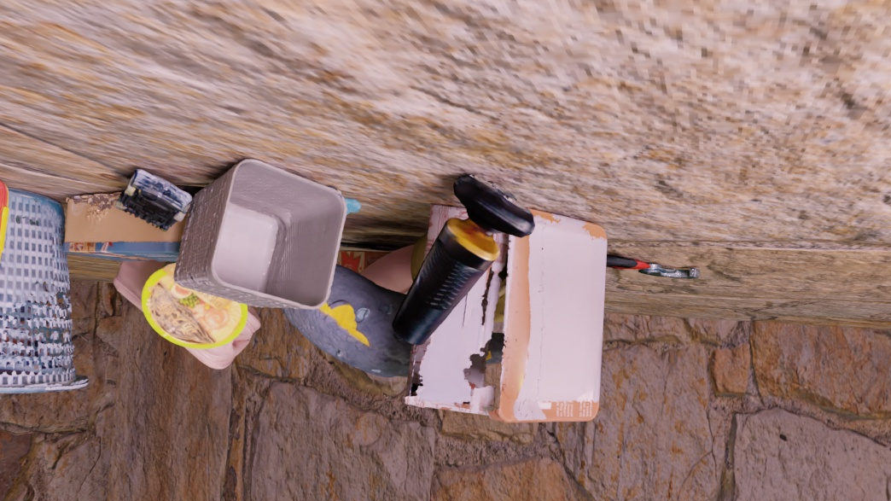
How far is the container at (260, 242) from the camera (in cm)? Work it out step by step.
Edge pixels: (189, 214), (337, 256)
Actual size: about 11.6 cm
Size in the image = sqrt((337 - 189)^2 + (256 - 214)^2) = 154 px
Focal length: about 780 px
Distance = focal length * actual size / size in the image = 780 * 11.6 / 154 = 58.8 cm
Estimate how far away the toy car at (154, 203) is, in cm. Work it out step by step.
Edge pixels: (126, 186), (185, 216)
Actual size: about 5.2 cm
Size in the image = sqrt((185 - 126)^2 + (216 - 186)^2) = 66 px
Distance = focal length * actual size / size in the image = 780 * 5.2 / 66 = 61.5 cm
